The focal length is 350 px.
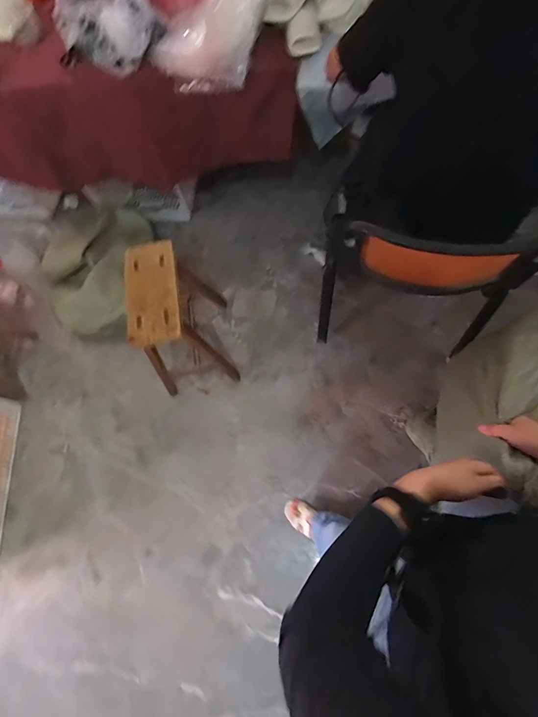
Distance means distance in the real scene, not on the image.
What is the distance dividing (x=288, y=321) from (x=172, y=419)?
58.7cm

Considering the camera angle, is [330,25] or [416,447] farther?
[416,447]

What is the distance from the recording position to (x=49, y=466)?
132.1 cm

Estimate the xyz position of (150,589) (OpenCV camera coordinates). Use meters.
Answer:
(-0.400, 0.782, 1.170)

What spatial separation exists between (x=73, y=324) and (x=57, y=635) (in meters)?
1.104

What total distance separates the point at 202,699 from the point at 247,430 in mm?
824

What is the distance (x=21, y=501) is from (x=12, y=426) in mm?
281

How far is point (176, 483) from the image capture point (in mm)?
1267

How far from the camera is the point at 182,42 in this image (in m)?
0.944

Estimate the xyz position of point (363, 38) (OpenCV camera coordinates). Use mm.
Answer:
(216, -730, 790)

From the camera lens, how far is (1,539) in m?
1.259

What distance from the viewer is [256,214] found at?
1558 millimetres

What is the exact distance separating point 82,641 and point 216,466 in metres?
0.713

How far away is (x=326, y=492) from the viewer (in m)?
1.208

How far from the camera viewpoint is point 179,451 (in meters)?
1.285

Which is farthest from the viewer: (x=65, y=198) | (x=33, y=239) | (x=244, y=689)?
(x=33, y=239)

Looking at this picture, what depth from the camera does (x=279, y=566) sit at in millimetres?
1151

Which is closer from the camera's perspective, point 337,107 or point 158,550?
point 337,107

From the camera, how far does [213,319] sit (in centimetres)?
138.4

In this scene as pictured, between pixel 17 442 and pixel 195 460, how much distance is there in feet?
2.266

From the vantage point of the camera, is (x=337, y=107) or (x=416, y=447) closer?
(x=337, y=107)

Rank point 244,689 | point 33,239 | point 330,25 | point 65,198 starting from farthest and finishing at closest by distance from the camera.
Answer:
point 33,239, point 65,198, point 244,689, point 330,25

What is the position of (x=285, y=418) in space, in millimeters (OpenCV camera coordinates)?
(63, 227, 1298)
